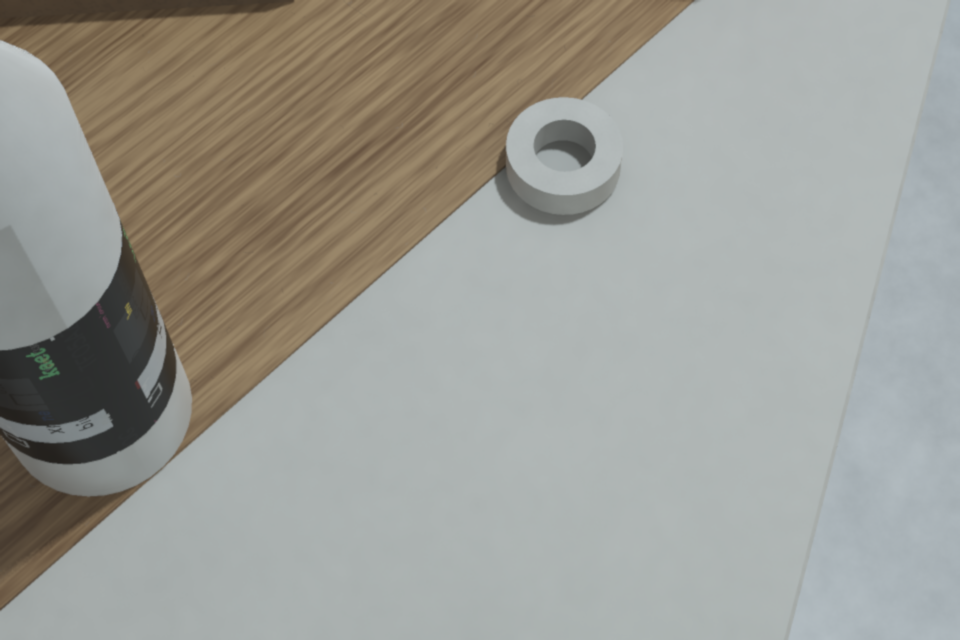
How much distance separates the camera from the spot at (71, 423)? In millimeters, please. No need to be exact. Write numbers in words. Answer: six hundred forty-three millimetres
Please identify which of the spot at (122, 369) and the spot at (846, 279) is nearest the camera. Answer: the spot at (122, 369)
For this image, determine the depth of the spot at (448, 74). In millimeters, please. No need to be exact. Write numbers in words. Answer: eight hundred twenty-five millimetres
